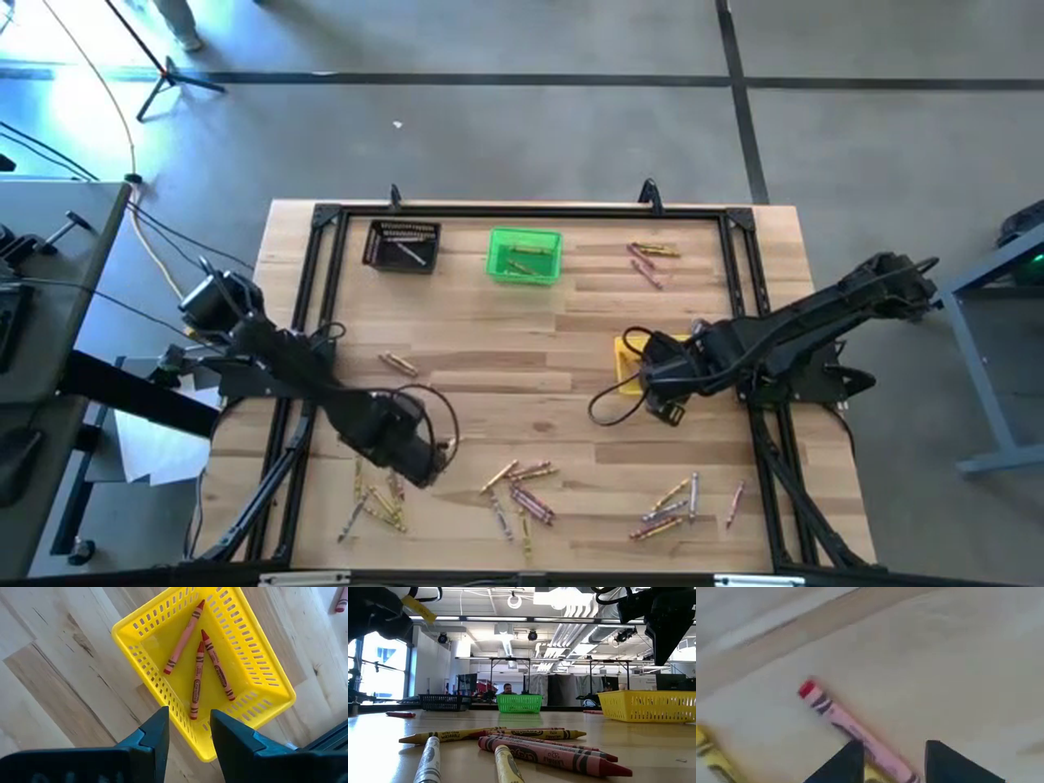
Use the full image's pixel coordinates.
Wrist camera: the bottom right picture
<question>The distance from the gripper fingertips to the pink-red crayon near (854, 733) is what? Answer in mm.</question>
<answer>57</answer>
